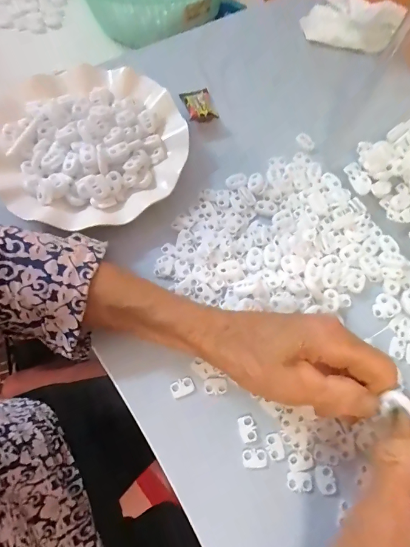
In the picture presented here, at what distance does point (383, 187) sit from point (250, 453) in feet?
0.886

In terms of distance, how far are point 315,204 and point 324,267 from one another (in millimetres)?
69

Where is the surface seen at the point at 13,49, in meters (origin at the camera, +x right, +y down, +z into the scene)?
(-0.324, -0.378, 0.608)

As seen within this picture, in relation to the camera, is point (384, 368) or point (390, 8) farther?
point (390, 8)

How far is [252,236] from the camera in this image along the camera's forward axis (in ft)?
1.105

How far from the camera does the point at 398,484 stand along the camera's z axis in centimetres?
18.6

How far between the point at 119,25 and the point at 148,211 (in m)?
0.355

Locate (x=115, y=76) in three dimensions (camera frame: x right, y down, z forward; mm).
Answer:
(-94, -208, 379)

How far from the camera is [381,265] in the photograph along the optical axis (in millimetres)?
330

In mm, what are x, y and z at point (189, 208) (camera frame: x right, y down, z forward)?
(-15, -62, 344)

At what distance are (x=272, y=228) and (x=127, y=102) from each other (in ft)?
0.637

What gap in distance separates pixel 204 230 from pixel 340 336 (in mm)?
166

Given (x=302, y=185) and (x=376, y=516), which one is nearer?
(x=376, y=516)

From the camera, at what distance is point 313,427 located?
0.907 feet

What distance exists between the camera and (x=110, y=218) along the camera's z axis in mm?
318

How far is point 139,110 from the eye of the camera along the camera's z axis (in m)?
0.361

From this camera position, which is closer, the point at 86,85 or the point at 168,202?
the point at 168,202

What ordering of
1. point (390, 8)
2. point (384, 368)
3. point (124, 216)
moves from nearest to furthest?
point (384, 368) < point (124, 216) < point (390, 8)

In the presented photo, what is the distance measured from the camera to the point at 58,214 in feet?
1.051

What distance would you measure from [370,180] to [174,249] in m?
0.202

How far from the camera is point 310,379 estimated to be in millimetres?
213

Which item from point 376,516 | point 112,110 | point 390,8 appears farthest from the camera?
point 390,8

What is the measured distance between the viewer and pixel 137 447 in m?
0.460
